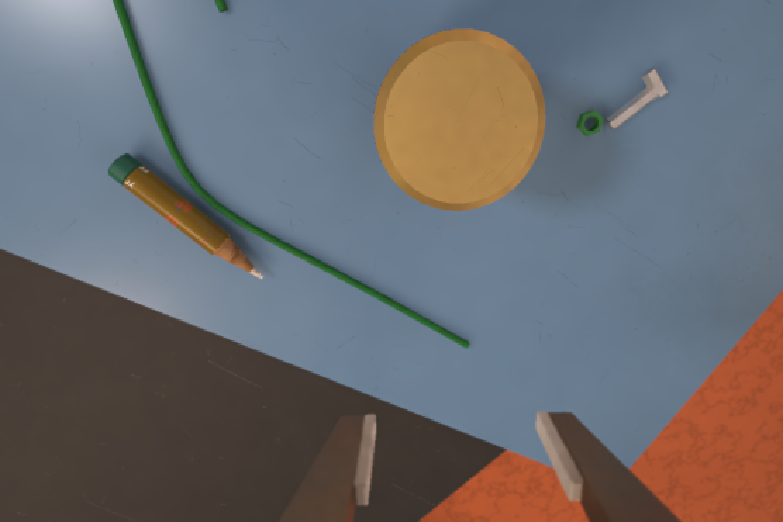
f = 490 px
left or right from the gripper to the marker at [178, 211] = left
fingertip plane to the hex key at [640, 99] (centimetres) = 21.3
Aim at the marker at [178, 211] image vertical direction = up
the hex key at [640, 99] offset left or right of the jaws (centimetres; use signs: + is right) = 12.7
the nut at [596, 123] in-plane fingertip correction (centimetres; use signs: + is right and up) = 10.5, 7.4
